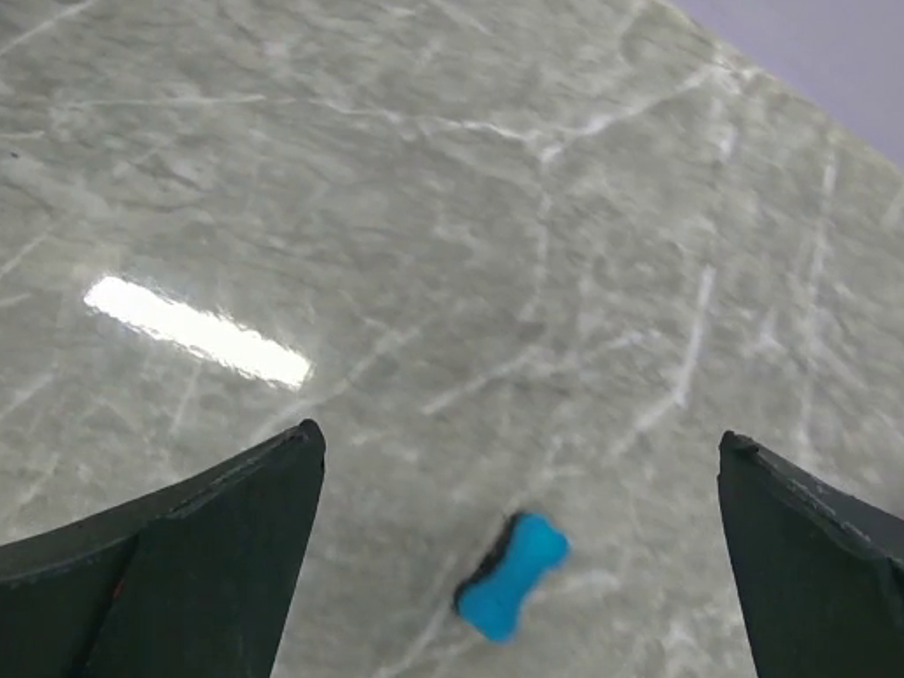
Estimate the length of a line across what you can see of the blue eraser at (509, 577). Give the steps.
Real span ≈ 7.3 cm
Edge pixels: (474, 626), (551, 522)
Apparent span = √((551 − 474)² + (626 − 522)²) = 129 px
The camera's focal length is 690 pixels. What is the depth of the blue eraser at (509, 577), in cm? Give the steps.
Distance from the camera = focal length × real span ÷ apparent span = 690 × 7.3 ÷ 129 = 39.0 cm
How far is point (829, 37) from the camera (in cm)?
47.4
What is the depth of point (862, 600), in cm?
8.0
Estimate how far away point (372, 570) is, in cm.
38.3
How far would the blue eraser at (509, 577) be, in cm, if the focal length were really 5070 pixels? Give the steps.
Distance from the camera = focal length × real span ÷ apparent span = 5070 × 7.3 ÷ 129 = 286.9 cm
